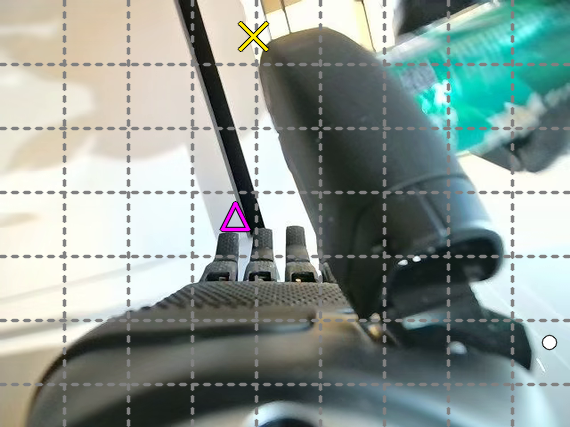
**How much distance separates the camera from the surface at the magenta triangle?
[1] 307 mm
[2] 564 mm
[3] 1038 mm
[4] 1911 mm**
[1]

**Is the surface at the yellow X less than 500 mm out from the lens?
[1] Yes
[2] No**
[1]

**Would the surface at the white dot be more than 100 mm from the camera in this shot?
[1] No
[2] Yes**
[2]

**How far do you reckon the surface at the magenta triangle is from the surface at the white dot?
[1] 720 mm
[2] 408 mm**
[2]

